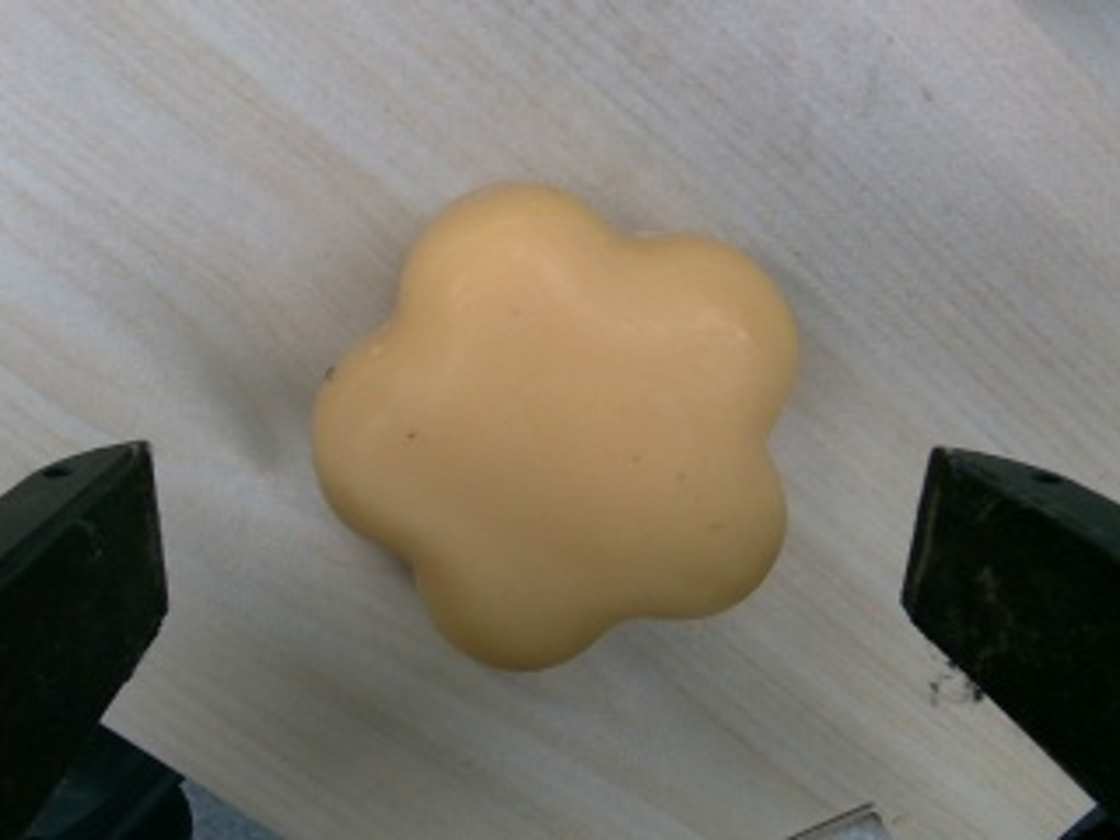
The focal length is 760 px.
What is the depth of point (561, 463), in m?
0.094
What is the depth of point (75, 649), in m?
0.071
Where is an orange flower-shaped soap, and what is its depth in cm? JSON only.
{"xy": [561, 421], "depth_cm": 9.4}
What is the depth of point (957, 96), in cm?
11.7
